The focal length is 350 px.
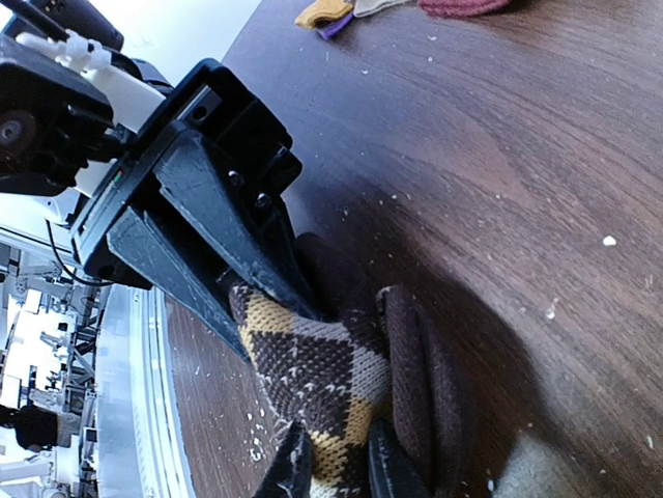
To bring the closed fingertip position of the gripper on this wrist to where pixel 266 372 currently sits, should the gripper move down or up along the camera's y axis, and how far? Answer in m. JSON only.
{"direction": "up", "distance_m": 0.021}

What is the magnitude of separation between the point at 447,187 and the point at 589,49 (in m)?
0.08

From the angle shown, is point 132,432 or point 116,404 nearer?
point 132,432

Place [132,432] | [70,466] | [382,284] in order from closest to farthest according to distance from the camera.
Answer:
[382,284]
[132,432]
[70,466]

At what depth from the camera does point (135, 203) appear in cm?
11.0

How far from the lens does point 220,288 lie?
107mm

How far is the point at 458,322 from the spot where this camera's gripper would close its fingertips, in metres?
0.05

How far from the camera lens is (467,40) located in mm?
131

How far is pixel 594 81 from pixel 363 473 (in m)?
0.13

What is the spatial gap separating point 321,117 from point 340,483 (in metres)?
0.19

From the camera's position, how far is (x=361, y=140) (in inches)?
6.58

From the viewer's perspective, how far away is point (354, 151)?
0.17m

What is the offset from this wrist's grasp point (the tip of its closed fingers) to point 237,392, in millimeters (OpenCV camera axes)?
(-58, 29, 93)

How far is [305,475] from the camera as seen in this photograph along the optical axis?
68mm

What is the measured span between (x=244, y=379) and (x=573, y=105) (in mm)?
199

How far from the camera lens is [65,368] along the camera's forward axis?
228.0 cm

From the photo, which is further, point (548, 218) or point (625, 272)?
point (548, 218)

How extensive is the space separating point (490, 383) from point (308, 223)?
0.388 ft

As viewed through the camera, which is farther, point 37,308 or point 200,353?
point 37,308

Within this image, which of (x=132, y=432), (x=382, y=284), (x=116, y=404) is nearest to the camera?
(x=382, y=284)

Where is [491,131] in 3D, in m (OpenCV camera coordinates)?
(0.055, -0.041, 0.113)

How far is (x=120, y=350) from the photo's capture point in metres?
0.48

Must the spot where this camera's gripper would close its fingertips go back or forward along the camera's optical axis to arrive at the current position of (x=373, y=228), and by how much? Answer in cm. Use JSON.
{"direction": "forward", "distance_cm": 5.2}

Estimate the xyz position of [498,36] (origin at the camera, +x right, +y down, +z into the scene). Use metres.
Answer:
(0.068, -0.088, 0.119)

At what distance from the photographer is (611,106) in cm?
8.0

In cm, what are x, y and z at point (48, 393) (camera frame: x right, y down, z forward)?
(-238.8, 121.9, 205.3)

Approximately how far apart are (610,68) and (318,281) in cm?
12.1
